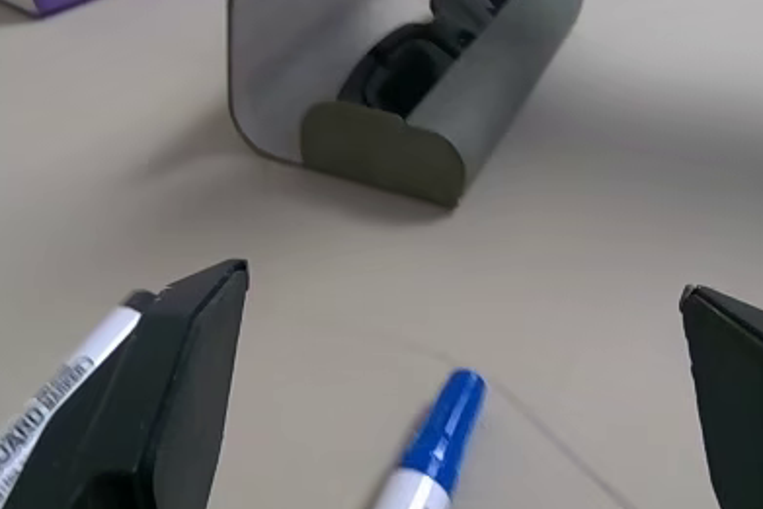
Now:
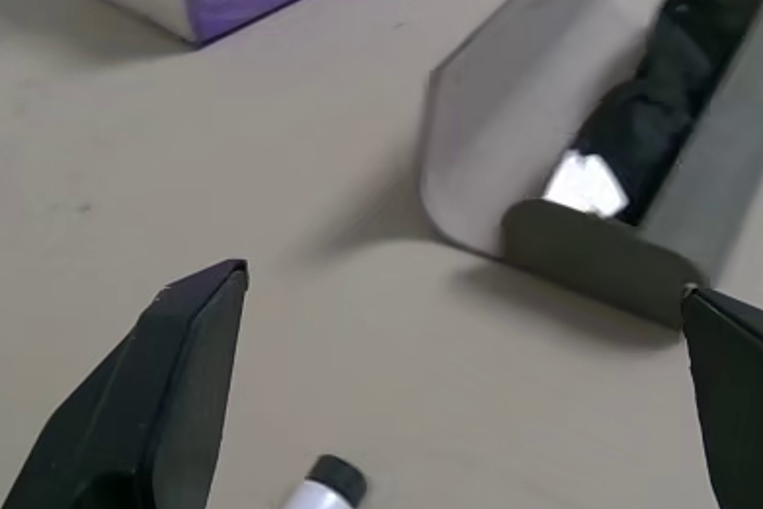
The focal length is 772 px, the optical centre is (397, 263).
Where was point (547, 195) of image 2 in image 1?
[336, 100]
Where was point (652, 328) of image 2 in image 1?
[426, 206]
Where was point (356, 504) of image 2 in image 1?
hidden
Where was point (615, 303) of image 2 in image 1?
[397, 190]
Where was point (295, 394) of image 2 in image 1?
[118, 271]
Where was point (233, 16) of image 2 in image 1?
out of view
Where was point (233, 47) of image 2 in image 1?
[74, 19]
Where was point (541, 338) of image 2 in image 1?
[336, 221]
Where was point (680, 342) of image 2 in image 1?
[451, 219]
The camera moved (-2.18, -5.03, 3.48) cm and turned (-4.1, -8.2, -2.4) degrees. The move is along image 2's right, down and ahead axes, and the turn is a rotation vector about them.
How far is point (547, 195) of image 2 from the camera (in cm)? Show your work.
In image 1: (336, 100)
Lens distortion: small
With the camera's turn undone = (336, 100) rotated by (4.1, 8.2, 2.4) degrees = (455, 41)
Disparity in y = 41 - 195 = -154 px
Pixels from centre = 41 - 263 = -222 px
Depth = (focal length · move down - pixels from centre · move ahead) / disparity = (772 · (-5.03) - (-222) · 3.48) / (-154) = (-3883.16 - (-772.56)) / (-154) = -3110.6 / (-154) = 20.2 cm
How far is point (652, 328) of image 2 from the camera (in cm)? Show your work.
In image 1: (426, 206)
Lens distortion: small
With the camera's turn undone = (426, 206) rotated by (4.1, 8.2, 2.4) degrees = (542, 152)
Disparity in y = 152 - 328 = -176 px
Pixels from centre = 152 - 263 = -111 px
Depth = (focal length · move down - pixels from centre · move ahead) / disparity = (772 · (-5.03) - (-111) · 3.48) / (-176) = (-3883.16 - (-386.28)) / (-176) = -3496.88 / (-176) = 19.9 cm
